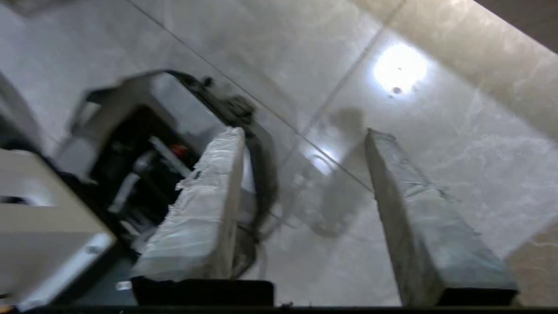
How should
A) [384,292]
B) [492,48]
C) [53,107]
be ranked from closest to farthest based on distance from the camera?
[492,48] → [384,292] → [53,107]

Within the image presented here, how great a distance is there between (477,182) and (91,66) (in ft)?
3.787

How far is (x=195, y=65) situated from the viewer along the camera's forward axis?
2.780 feet

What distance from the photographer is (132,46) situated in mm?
898

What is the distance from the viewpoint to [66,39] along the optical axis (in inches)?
38.04

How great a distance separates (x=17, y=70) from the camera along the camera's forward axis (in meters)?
1.061

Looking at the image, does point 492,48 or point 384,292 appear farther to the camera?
point 384,292

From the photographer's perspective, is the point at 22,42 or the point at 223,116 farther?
the point at 22,42

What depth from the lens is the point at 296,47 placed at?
2.461ft

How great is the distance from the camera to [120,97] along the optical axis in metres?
0.662

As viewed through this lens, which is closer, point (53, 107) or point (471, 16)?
point (471, 16)

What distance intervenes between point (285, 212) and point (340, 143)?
25.3 centimetres

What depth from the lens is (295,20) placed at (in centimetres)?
73.7

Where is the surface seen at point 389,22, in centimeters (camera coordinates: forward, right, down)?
(67.3, 25.2, -30.5)

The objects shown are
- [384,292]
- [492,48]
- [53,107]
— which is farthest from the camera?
[53,107]

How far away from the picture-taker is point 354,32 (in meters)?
0.700

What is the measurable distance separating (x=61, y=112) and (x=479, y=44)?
1.260m

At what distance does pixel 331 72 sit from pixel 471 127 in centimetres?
34.2

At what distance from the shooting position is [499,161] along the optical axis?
2.163ft

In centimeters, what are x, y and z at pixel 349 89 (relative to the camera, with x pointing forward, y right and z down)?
(72.9, 17.5, -16.5)

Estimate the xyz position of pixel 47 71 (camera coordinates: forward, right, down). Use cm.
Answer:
(102.1, -79.4, -29.4)

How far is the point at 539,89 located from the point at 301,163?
544 mm

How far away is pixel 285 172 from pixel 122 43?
0.634m
